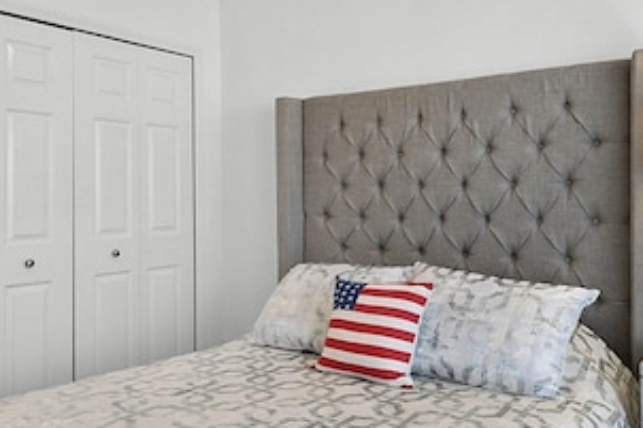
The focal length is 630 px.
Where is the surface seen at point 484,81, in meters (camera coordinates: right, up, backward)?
(0.64, 0.52, -2.43)

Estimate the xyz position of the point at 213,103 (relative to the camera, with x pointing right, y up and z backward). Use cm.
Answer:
(-59, 61, -341)

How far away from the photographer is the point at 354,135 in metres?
2.79

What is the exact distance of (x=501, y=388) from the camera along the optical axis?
1847mm

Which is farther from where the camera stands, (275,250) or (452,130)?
(275,250)

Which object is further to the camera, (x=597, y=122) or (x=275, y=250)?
(x=275, y=250)

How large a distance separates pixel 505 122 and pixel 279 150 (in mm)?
1061

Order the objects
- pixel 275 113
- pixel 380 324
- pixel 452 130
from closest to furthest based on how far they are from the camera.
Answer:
pixel 380 324 → pixel 452 130 → pixel 275 113

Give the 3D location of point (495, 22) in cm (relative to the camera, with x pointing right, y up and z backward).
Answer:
(70, 78, -251)

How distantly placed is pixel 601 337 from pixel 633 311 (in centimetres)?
16

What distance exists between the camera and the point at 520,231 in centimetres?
235

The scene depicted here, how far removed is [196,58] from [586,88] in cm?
199

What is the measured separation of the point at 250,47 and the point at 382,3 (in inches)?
32.2

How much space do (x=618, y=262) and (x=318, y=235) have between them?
1.28 meters

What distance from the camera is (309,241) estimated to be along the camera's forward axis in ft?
9.69

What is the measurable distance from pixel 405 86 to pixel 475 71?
1.04 ft

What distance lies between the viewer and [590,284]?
2.21 meters

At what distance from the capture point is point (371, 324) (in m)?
2.03

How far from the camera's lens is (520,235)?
2.35 m

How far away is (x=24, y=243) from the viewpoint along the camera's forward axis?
267 cm

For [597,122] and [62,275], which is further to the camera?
[62,275]

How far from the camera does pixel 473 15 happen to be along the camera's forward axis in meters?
2.56

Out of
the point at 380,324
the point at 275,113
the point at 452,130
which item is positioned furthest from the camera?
the point at 275,113
